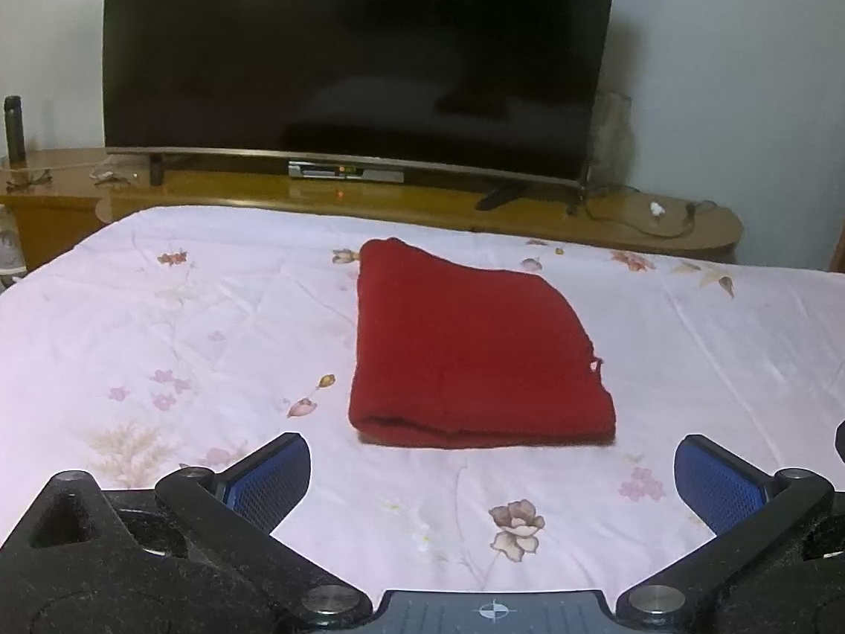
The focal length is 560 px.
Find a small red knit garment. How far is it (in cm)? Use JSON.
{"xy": [466, 356], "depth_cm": 48.0}
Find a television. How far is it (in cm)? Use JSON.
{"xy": [335, 14], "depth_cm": 103.3}
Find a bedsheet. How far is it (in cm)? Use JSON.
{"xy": [186, 336], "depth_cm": 48.7}
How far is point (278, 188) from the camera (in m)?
1.161
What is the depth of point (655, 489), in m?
0.418
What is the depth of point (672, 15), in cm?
128.9
